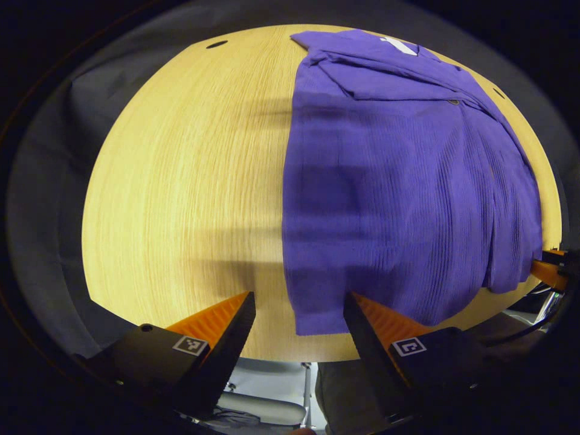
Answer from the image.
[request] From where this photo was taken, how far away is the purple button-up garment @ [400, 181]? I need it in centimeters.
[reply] 14.4
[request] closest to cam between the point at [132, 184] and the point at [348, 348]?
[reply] point at [348, 348]
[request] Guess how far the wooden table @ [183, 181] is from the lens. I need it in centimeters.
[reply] 17.3
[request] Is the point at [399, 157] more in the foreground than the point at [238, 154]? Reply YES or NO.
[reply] YES
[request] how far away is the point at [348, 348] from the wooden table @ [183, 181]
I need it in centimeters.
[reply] 24.4
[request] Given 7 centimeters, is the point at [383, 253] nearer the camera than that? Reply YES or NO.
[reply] NO
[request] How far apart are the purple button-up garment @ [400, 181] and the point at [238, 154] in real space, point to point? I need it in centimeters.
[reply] 14.9
